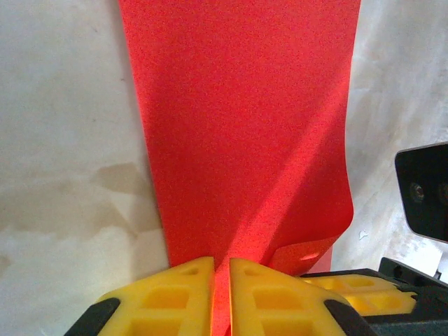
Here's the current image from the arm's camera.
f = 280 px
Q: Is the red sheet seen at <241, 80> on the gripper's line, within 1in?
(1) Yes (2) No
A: (2) No
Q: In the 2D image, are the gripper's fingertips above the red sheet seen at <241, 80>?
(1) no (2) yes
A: (1) no
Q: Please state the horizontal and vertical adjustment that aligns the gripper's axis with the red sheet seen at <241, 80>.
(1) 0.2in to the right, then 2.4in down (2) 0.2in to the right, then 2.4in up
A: (2) 0.2in to the right, then 2.4in up
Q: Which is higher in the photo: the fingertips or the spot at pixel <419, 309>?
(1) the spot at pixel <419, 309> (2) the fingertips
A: (2) the fingertips
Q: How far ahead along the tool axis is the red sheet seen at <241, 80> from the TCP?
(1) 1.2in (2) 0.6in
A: (2) 0.6in
